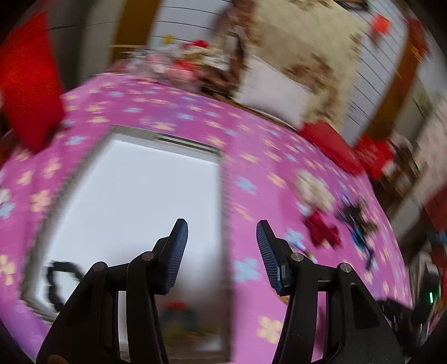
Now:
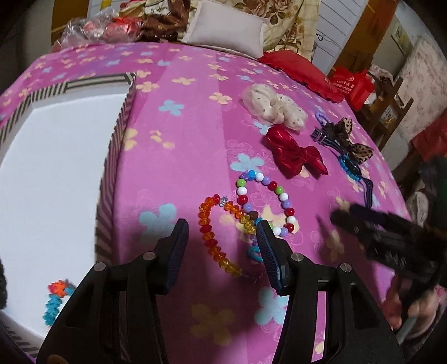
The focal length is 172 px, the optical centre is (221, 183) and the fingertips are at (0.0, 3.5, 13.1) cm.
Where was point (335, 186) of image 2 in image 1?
[347, 256]
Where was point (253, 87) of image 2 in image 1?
[299, 172]
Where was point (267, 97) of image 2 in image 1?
[308, 183]
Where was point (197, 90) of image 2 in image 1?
[260, 169]
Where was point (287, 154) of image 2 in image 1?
[317, 231]
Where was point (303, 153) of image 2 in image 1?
[328, 232]
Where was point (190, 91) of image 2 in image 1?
[256, 169]
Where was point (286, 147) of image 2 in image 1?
[318, 227]
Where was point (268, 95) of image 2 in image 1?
[308, 181]
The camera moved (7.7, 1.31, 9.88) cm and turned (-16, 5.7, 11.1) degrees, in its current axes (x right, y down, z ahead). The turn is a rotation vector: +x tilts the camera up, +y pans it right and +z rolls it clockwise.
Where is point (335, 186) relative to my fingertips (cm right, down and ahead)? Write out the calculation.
Same point in image 1: (347, 256)
Lens distortion: too large to triangulate
Depth by eye: about 23.3 cm
Right of the camera: about 18.5 cm
Down from the camera: about 0.5 cm
From the fingertips = (right, down, depth) - fingertips = (18.5, 0.5, 23.3) - (0.0, 3.5, 13.1) = (18.5, -3.0, 10.2) cm
Between the fingers? no
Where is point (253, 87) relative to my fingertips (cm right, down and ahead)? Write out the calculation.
Same point in image 1: (299, 172)
Lens distortion: too large to triangulate
Depth by eye: about 26.8 cm
Right of the camera: about 5.8 cm
Down from the camera: about -16.9 cm
From the fingertips = (right, down, depth) - fingertips = (5.8, -16.9, 26.8) - (0.0, 3.5, 13.1) = (5.8, -20.4, 13.7) cm
Between the fingers? no
